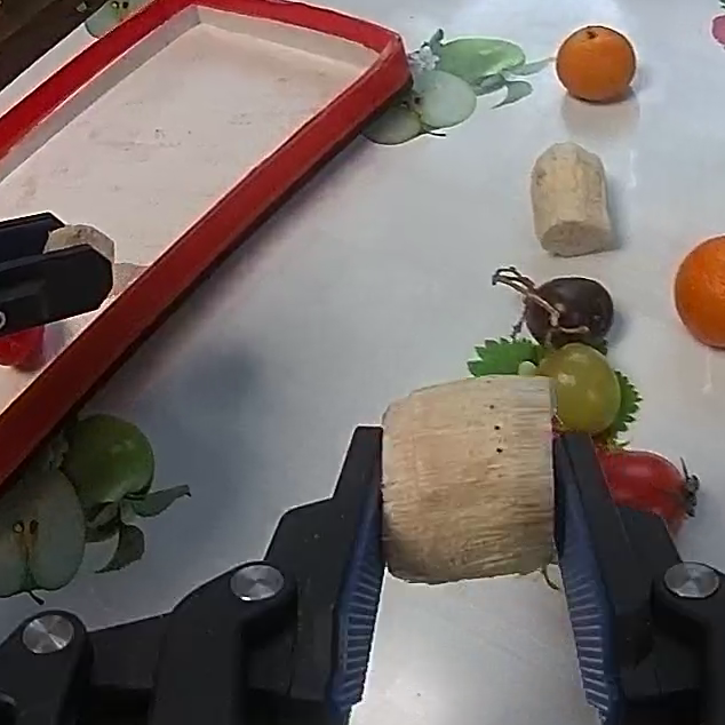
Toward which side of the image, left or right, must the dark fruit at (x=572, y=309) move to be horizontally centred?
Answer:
left
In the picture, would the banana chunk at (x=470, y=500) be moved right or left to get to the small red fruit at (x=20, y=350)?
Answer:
left
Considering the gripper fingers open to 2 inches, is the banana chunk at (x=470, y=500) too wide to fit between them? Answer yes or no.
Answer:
no
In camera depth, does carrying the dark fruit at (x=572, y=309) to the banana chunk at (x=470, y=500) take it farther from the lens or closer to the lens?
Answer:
closer
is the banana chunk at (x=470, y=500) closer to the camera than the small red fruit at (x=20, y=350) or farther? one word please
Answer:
closer
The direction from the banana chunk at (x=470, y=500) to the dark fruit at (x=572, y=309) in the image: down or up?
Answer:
up
